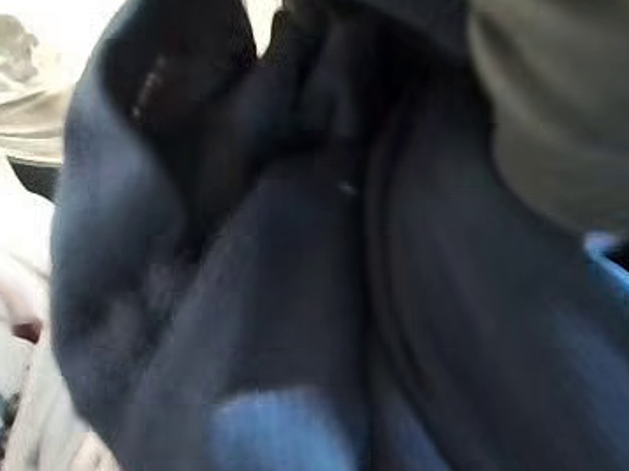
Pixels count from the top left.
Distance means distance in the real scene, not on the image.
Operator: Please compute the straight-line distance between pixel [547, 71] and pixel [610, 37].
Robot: 0.3 inches.
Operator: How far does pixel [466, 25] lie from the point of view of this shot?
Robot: 2.6 inches.
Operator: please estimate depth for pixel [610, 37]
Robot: 2.0 inches.
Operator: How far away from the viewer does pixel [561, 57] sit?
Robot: 2.2 inches.
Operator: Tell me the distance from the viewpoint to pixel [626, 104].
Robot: 2.1 inches.
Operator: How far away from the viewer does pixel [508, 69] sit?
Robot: 2.4 inches.
